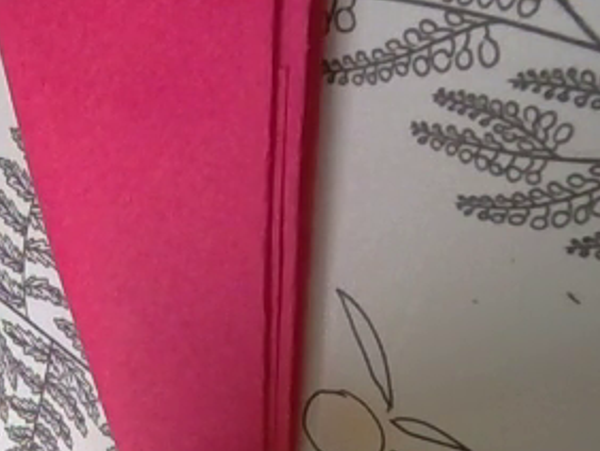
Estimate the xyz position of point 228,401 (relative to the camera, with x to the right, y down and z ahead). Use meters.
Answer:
(-0.007, 0.018, 0.086)

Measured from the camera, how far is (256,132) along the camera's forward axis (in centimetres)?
7.8

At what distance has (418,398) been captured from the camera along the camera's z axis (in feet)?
0.255

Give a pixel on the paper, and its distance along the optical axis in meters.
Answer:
[143, 54], 0.081 meters

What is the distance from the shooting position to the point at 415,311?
0.076m

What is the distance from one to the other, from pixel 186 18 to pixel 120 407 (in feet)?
0.144

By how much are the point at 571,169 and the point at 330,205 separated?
21mm

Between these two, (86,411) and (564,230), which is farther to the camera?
(86,411)

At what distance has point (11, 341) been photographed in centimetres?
10.1

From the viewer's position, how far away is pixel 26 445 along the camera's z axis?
103mm

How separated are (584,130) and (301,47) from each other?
0.080ft

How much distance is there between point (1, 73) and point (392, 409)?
0.057 m

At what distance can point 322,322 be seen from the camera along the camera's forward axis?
81 millimetres

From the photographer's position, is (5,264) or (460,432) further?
(5,264)

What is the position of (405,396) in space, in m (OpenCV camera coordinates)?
(0.010, 0.016, 0.078)

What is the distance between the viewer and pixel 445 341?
0.248ft

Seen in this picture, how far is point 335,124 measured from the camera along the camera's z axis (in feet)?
0.251
